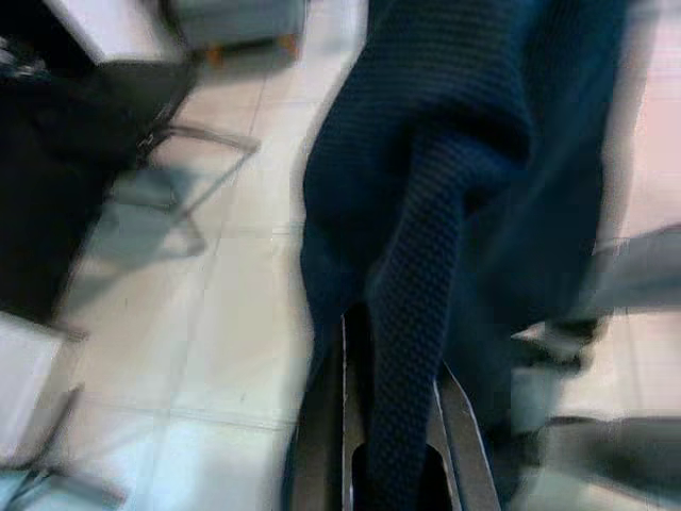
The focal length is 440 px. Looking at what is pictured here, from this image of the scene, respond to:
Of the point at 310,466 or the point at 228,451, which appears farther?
the point at 228,451

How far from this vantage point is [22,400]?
1.004 m

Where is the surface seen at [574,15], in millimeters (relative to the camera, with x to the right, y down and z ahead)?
(45, -46, 81)

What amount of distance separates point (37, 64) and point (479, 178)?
110.6 cm

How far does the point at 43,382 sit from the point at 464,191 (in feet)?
4.196

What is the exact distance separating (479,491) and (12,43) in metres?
1.141

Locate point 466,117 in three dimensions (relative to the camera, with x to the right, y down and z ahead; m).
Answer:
(0.019, -0.021, 0.065)

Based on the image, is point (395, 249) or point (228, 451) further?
point (228, 451)

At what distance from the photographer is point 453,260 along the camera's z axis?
6.4 centimetres

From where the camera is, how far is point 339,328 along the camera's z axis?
8.6cm

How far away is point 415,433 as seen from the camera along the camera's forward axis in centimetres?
6.5

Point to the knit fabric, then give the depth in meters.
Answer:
(415, 320), 0.066 meters

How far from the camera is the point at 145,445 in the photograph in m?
1.004

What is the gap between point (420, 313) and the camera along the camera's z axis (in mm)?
66

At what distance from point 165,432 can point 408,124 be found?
3.688 feet

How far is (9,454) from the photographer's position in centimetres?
97.3

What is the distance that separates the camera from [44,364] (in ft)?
3.443
